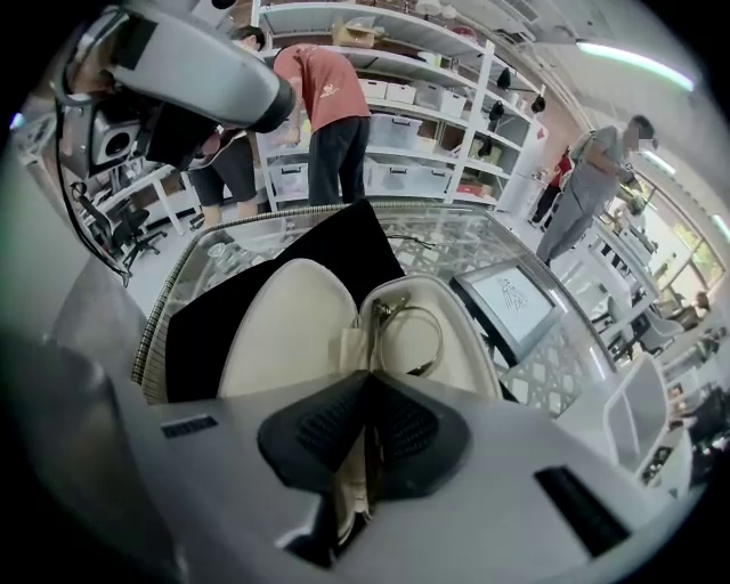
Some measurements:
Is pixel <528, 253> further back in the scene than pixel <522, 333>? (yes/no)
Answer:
Yes
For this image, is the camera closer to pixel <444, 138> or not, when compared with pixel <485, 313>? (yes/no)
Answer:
No
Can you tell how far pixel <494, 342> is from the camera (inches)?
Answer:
5.9 inches
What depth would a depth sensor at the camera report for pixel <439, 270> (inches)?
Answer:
8.9 inches
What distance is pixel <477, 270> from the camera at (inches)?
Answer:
7.7 inches
